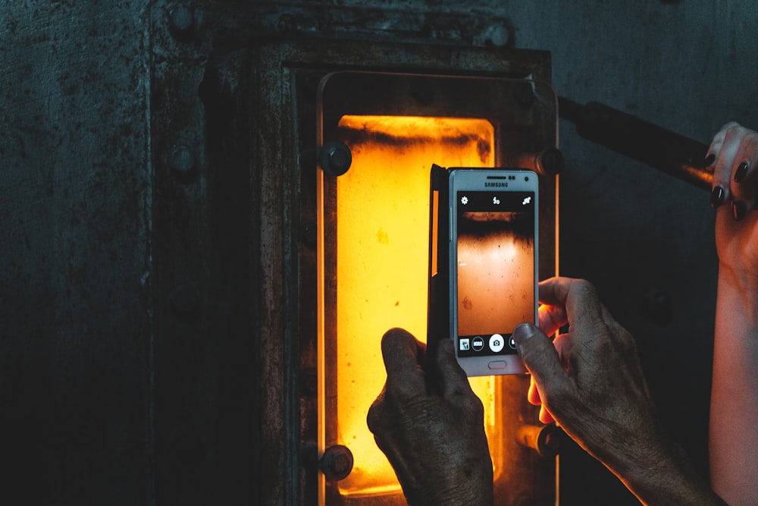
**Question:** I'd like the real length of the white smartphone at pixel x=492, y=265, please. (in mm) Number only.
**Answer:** 151

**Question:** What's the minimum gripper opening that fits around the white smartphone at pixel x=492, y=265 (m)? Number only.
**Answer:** 0.064

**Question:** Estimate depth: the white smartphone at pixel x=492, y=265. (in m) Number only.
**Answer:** 0.757

